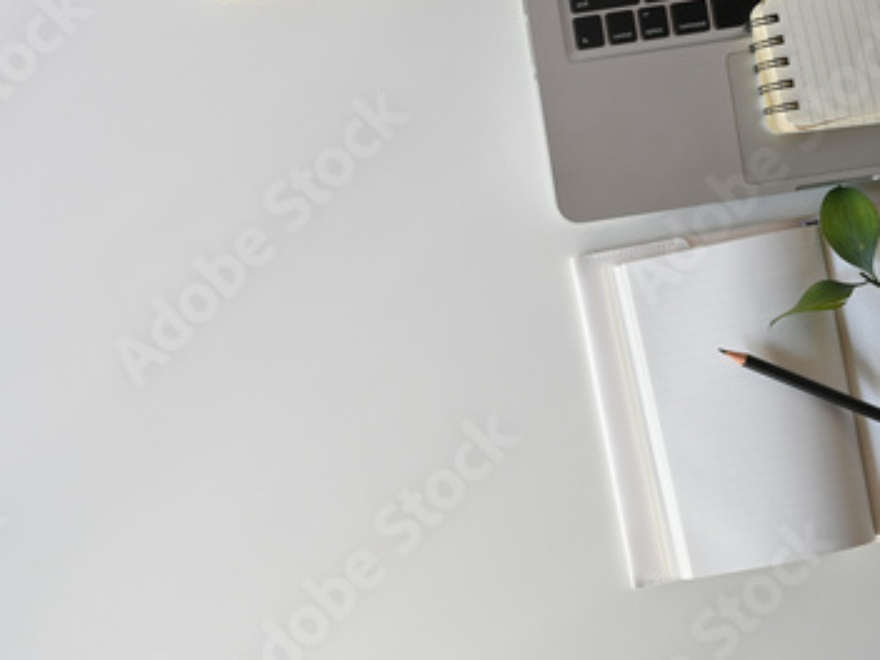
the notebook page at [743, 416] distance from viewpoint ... 1118mm
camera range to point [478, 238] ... 1165mm
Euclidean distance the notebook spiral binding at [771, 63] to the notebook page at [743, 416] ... 210mm
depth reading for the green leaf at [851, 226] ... 1101mm
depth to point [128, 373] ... 1157mm
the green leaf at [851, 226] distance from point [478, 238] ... 222mm
